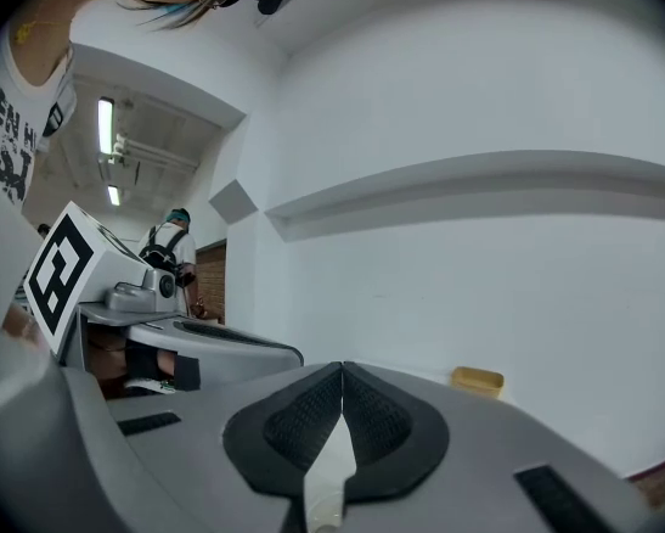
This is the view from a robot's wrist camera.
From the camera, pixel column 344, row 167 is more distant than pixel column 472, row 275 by 163 millimetres.
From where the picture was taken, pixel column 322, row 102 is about 833 millimetres away.
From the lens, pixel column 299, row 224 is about 1062 millimetres away.
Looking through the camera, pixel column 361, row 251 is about 812 millimetres away.
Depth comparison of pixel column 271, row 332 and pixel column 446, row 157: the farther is pixel column 271, row 332.
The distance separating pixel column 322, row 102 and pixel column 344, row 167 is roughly 530 millimetres.
